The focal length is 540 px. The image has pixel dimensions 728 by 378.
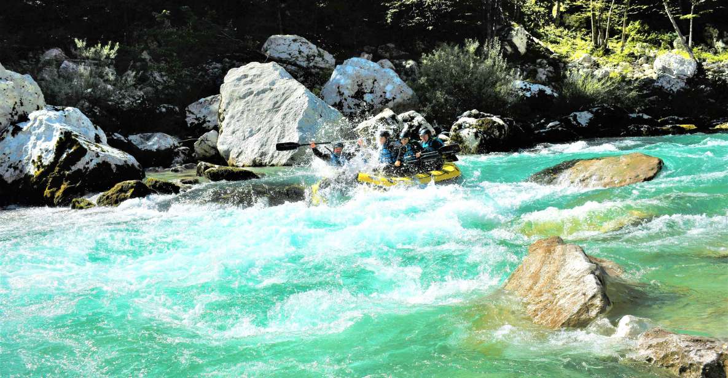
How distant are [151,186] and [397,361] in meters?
7.79

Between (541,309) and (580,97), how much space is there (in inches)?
632

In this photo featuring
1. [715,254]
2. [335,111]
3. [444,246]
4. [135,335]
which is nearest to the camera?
[135,335]

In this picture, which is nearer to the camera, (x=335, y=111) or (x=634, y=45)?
(x=335, y=111)

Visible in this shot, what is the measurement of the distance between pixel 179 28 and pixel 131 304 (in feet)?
58.6

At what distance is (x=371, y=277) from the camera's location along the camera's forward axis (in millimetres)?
5426

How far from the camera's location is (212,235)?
7277 millimetres

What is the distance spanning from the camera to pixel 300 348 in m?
4.00

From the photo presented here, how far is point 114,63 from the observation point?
715 inches

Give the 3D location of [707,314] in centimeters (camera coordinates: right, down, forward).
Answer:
(245, 90, 384)

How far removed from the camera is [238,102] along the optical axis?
14031mm

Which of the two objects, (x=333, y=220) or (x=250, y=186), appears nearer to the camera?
(x=333, y=220)

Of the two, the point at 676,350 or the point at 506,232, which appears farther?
the point at 506,232

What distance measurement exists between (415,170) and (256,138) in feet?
17.0

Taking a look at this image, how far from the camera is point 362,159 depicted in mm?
11273

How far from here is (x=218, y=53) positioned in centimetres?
1973

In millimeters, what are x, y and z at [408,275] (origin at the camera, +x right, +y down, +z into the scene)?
(451, 873, 5402)

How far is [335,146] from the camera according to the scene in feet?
35.2

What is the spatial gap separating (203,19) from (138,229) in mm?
14874

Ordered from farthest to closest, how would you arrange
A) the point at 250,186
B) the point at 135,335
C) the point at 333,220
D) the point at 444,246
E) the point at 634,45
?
the point at 634,45 > the point at 250,186 > the point at 333,220 > the point at 444,246 > the point at 135,335

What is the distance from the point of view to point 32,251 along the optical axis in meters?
6.78

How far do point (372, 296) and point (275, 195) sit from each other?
190 inches

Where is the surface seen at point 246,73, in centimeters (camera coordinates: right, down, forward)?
(-320, -316, 1467)
